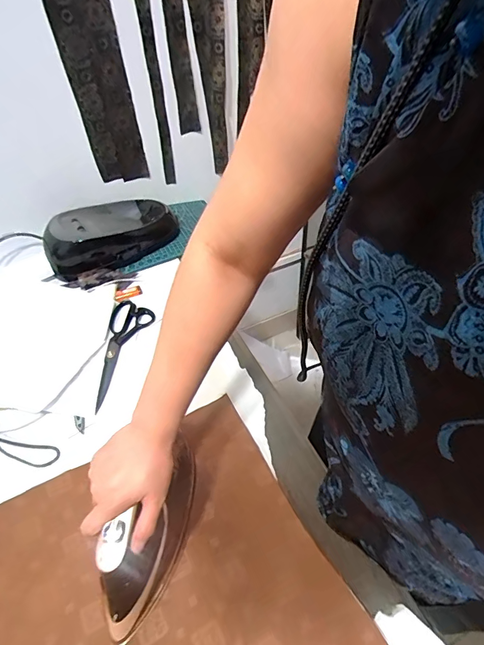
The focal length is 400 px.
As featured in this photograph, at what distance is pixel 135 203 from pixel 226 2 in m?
0.454

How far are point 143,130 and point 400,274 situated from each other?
36.39 inches

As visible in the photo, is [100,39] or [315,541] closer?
[315,541]

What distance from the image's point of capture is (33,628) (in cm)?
46.8

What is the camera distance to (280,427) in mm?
636

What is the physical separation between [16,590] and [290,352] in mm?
1256

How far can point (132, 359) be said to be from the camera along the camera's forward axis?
737 millimetres

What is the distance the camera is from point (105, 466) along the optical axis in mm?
435

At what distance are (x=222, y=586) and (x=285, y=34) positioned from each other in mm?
562

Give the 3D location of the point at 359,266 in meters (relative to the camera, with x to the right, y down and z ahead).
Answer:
(0.056, -0.026, 0.187)

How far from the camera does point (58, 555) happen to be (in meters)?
0.514

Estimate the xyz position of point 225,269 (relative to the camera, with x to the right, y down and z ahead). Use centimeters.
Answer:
(-1.4, -4.9, 37.0)

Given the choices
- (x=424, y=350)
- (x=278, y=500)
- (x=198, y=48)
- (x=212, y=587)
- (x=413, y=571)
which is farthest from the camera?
(x=198, y=48)

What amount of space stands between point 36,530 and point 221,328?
39.7 centimetres

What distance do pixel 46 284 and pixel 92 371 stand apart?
0.268 m

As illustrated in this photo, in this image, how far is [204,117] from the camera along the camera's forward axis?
3.199ft

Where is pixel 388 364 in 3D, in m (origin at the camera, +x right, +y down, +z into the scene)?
(0.072, 0.021, 0.192)

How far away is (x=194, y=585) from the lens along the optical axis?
49.2 cm

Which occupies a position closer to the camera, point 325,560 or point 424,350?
point 424,350

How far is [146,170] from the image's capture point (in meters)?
0.999

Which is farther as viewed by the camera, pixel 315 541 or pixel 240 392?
pixel 240 392

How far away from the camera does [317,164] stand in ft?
0.846

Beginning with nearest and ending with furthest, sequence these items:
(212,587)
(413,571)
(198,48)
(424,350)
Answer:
1. (424,350)
2. (413,571)
3. (212,587)
4. (198,48)
